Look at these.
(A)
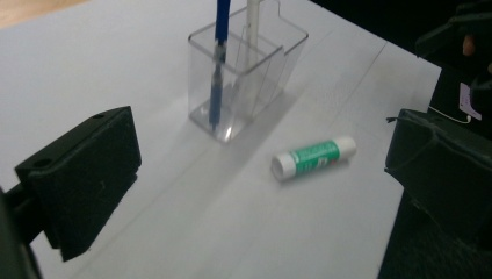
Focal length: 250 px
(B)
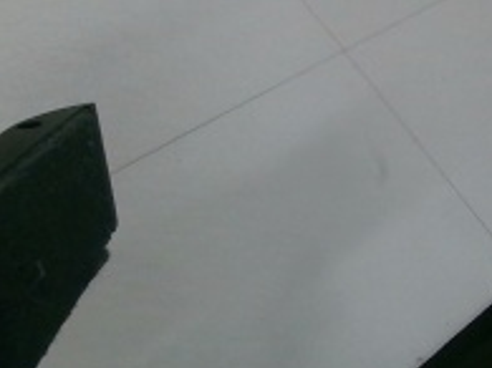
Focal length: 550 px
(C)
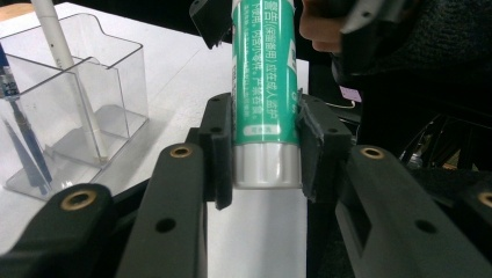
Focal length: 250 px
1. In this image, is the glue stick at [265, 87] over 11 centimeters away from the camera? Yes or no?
no
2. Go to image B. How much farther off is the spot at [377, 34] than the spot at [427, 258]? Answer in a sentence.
Subtracting the depth of the spot at [427, 258] from that of the spot at [377, 34] gives 3.4 centimeters.
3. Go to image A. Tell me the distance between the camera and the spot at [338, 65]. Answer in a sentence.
The spot at [338, 65] has a depth from the camera of 40.4 centimeters.
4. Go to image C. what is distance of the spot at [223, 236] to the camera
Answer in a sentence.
The distance from the camera to the spot at [223, 236] is 19.9 centimeters.
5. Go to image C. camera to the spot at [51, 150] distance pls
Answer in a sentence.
The estimated depth of the spot at [51, 150] from the camera is 16.3 centimeters.
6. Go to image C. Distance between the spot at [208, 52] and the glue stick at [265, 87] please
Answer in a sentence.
Measured point to point, the spot at [208, 52] and the glue stick at [265, 87] are 39.3 centimeters apart.
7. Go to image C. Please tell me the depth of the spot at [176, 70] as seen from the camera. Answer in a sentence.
From the lens, the spot at [176, 70] is about 38.3 centimeters away.
